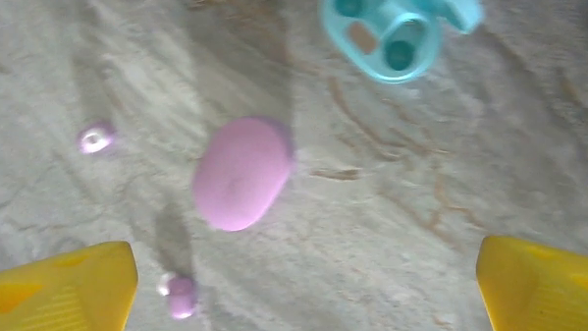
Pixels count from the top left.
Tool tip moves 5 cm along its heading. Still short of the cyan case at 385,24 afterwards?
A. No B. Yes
B. Yes

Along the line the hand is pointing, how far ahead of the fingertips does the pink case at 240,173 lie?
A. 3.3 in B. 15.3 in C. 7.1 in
A. 3.3 in

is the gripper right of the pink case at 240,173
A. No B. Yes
B. Yes

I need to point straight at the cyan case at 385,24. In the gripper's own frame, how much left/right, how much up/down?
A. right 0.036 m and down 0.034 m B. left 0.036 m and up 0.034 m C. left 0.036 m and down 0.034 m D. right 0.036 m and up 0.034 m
D. right 0.036 m and up 0.034 m

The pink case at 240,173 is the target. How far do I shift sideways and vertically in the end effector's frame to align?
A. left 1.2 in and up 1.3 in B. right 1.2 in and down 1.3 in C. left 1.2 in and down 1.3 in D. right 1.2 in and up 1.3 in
C. left 1.2 in and down 1.3 in

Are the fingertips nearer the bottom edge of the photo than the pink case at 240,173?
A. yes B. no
A. yes

